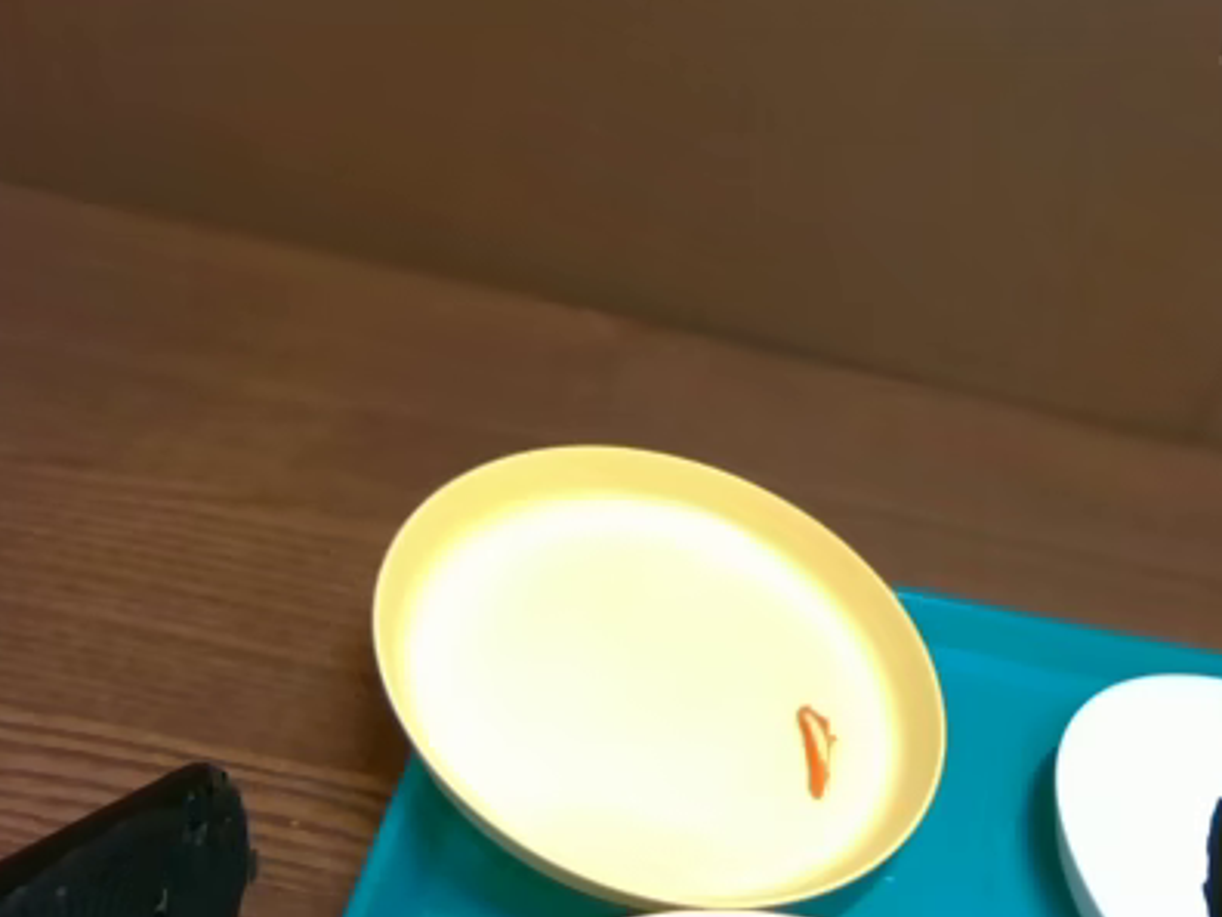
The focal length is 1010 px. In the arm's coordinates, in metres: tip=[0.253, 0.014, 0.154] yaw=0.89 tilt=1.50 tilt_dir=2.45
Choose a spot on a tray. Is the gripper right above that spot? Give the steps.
Tray: at (455, 909)
Going straight down, the gripper lands: below the image
Gap right in the image: about -0.033 m
Gap up in the image: about 0.099 m
Image right, in the arm's axes = (cos(yaw), sin(yaw)) = (cos(0.89), sin(0.89)) = (0.629, 0.777)
Image up, in the arm's axes = (-sin(yaw), cos(yaw)) = (-0.777, 0.629)
Move = gap right * image right + gap up * image up = -0.033 * (0.629, 0.777) + 0.099 * (-0.777, 0.629) = (-0.098, 0.037) m
Target = tip + move = (0.253, 0.014) + (-0.098, 0.037) = (0.155, 0.051) m
Length of the move = sqrt((-0.098)^2 + 0.037^2) = 0.105 m
Lined up (within 0.02 m)? 0.105 >= 0.02, so no
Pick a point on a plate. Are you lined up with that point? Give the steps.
Plate: at (658, 677)
Going straight down, the gripper lands: below the image
Gap right in the image: about 0.013 m
Gap up in the image: about 0.188 m
Image right, in the arm's axes = (cos(yaw), sin(yaw)) = (cos(0.89), sin(0.89)) = (0.629, 0.777)
Image up, in the arm's axes = (-sin(yaw), cos(yaw)) = (-0.777, 0.629)
Move = gap right * image right + gap up * image up = 0.013 * (0.629, 0.777) + 0.188 * (-0.777, 0.629) = (-0.138, 0.128) m
Target = tip + move = (0.253, 0.014) + (-0.138, 0.128) = (0.115, 0.142) m
Length of the move = sqrt((-0.138)^2 + 0.128^2) = 0.188 m
Lined up (within 0.02 m)? 0.188 >= 0.02, so no
